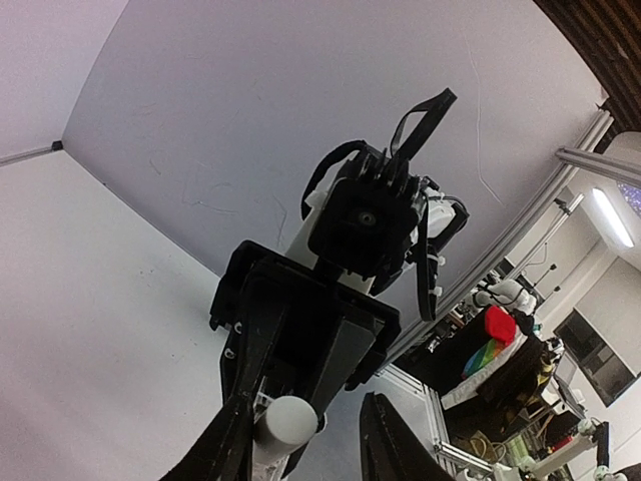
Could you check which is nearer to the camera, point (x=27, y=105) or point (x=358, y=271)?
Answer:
Point (x=358, y=271).
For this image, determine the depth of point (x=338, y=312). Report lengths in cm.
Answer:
The camera is 16.7 cm from point (x=338, y=312).
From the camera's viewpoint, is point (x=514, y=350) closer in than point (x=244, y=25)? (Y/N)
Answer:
N
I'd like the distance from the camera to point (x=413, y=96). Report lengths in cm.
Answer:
It's roughly 64.6 cm from the lens.
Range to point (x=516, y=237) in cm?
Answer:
Somewhere near 71.1 cm.
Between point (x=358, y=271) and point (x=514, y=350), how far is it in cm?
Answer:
Around 142.1 cm, point to point.
